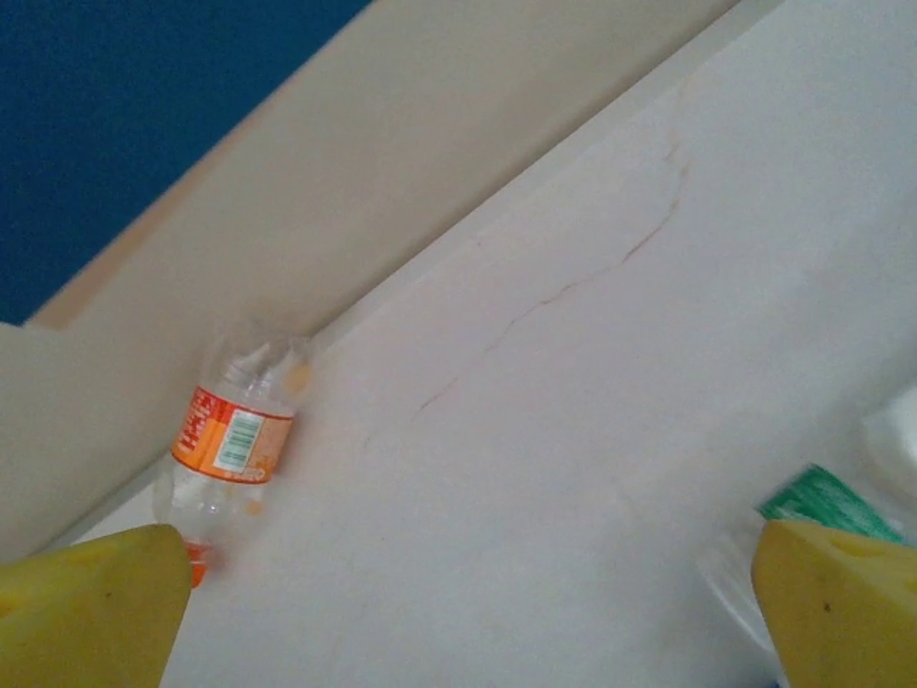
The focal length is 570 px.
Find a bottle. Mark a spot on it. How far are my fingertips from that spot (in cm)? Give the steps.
Where the fingertips would meet: at (468, 553), depth ≈ 9.4 cm
Bottle: at (221, 459), depth ≈ 30.2 cm
Ahead = object depth - fingertip depth = 30.2 - 9.4 = 20.8 cm
Right of the fingertips ≈ -13.0 cm
Down from the fingertips ≈ 2.8 cm
Distance = √(ahead² + right² + down²) = √(20.8² + (-13.0)² + 2.8²) = 24.7 cm
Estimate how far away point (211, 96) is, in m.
0.230
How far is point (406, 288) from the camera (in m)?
0.344
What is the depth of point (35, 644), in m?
0.063
